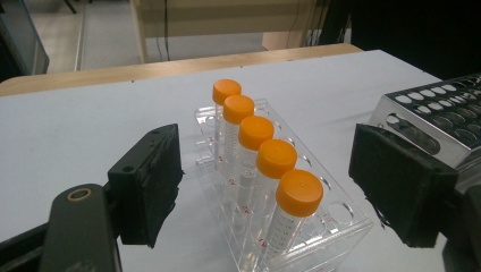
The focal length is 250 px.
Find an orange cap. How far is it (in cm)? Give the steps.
Pixel: (300, 192)
Endpoints: (279, 184), (319, 202)
Span in pixels = sqrt((319 - 279)**2 + (202 - 184)**2) = 44 px
Real span ~ 1.9 cm
Depth = focal length * real span / span in pixels = 250 * 1.9 / 44 = 10.8 cm
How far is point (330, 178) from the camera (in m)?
0.190
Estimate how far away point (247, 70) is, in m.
0.470
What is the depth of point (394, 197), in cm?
8.0
